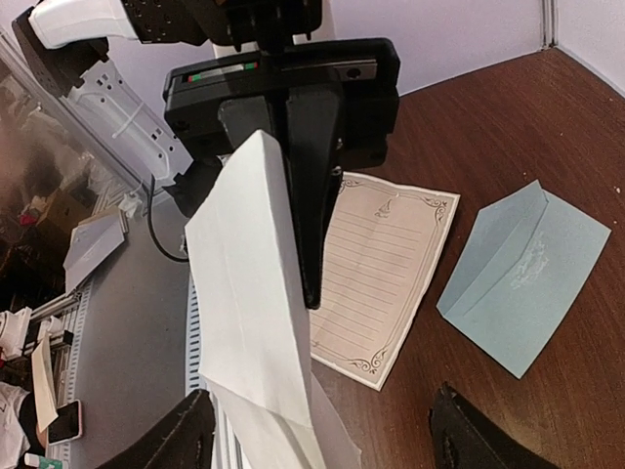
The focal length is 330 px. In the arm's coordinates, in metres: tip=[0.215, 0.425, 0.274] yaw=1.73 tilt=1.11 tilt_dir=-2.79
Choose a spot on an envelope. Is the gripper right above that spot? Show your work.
Envelope: pixel (527, 269)
Spot straight below the gripper: (322, 409)
Offset right in the image ≈ 0.155 m
Offset up in the image ≈ 0.152 m
Image right, in the arm's axes = (cos(yaw), sin(yaw)) = (cos(1.73), sin(1.73)) = (-0.159, 0.987)
Image up, in the arm's axes = (-sin(yaw), cos(yaw)) = (-0.987, -0.159)
Move = offset right * image right + offset up * image up = 0.155 * (-0.159, 0.987) + 0.152 * (-0.987, -0.159) = (-0.175, 0.129) m
Goal = tip + move = (0.215, 0.425) + (-0.175, 0.129) = (0.040, 0.554) m
Length of the move = sqrt((-0.175)^2 + 0.129^2) = 0.217 m
Lined up (within 0.02 m)? 0.217 >= 0.02, so no
